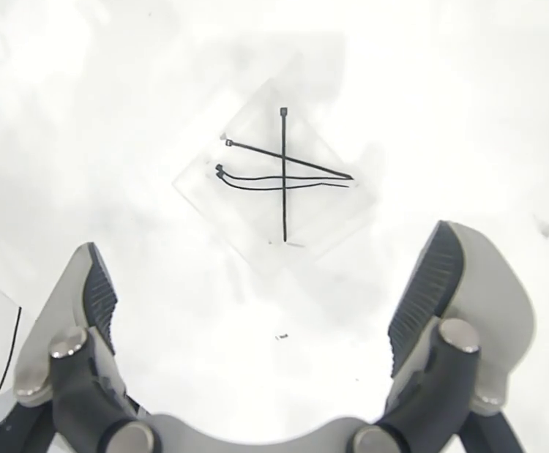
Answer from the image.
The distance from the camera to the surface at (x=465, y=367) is 7.1 centimetres.
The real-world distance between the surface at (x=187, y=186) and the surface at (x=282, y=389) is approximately 20.9 centimetres.
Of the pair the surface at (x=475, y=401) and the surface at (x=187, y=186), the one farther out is the surface at (x=187, y=186).
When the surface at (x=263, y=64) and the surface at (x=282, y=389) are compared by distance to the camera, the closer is the surface at (x=263, y=64).
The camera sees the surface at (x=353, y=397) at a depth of 30.0 centimetres.
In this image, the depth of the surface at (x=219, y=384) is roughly 32.5 centimetres.
